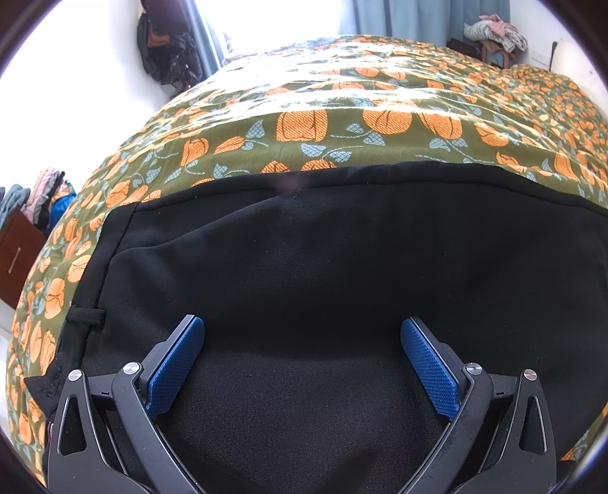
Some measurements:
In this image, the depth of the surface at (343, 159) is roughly 155mm.
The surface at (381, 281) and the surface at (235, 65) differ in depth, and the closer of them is the surface at (381, 281).
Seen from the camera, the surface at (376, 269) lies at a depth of 105mm.
